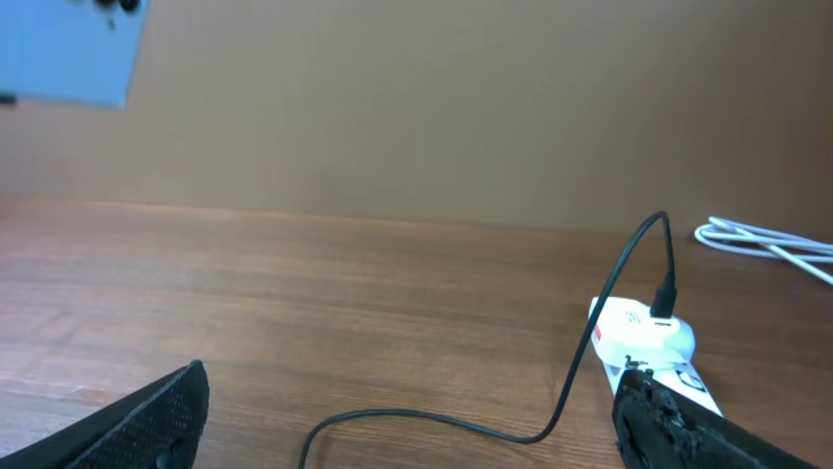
> If this photo were flipped top-to-bottom, would the blue rectangle at <72, 54> be to the left or right of the socket at <644, 340>?
Left.
> Which edge of the photo, right or left, is the socket at <644, 340> nearer to?
Right.
> If a depth image from this camera shows near things brighter, would the socket at <644, 340> appear brighter than the blue rectangle at <72, 54>?
No.
